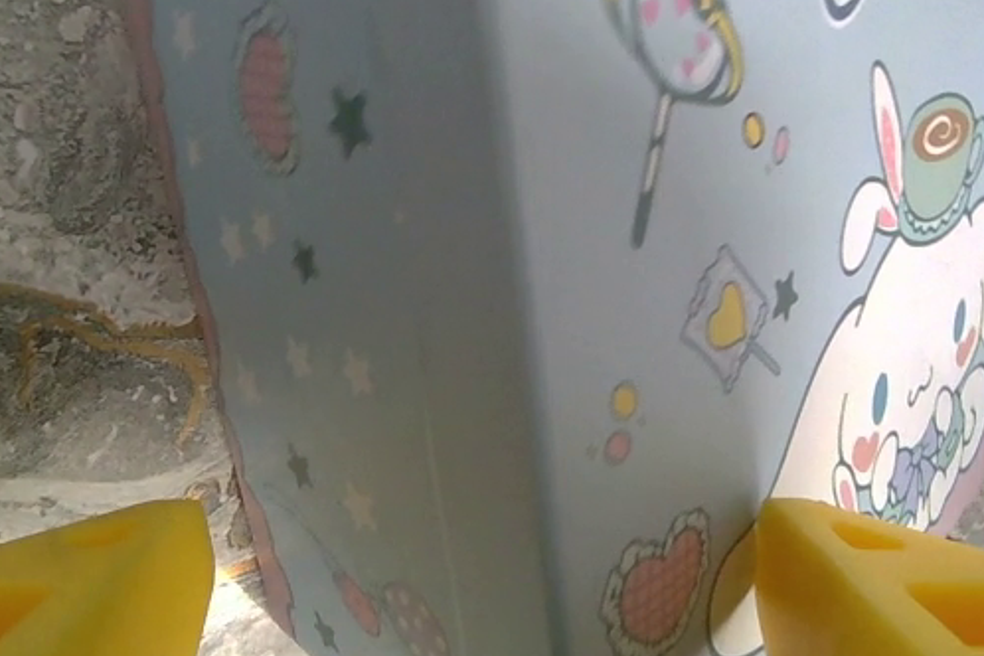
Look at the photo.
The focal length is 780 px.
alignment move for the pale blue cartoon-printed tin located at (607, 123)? Right 1.0 centimeters; up 5.4 centimeters
